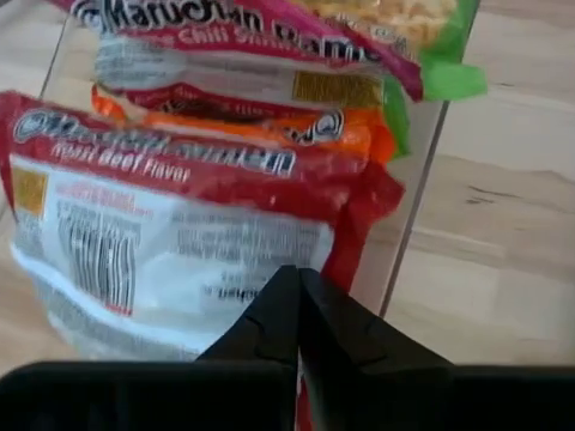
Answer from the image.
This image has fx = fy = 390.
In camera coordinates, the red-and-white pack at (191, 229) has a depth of 11.5 cm.
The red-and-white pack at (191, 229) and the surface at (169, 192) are 1.3 cm apart.
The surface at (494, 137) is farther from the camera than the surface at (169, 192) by 11.7 cm.
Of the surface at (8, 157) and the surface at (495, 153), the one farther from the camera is the surface at (495, 153).
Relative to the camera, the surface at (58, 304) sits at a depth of 13.2 cm.
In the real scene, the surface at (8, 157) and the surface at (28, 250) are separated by 3.3 cm, point to point.
